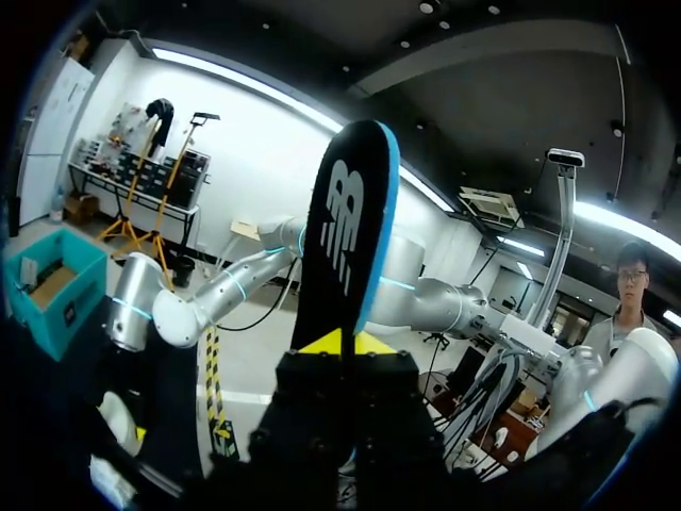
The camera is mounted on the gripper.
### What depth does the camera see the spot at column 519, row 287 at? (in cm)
Around 548.3 centimetres.

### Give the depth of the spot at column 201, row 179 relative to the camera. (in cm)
About 226.9 centimetres from the camera.

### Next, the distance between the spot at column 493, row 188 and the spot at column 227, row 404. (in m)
Best guess: 5.020 metres.

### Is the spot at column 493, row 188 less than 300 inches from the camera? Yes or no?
yes

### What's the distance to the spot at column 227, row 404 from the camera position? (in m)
Approximately 1.035 metres.

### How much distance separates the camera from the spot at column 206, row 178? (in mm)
Around 2490 millimetres.

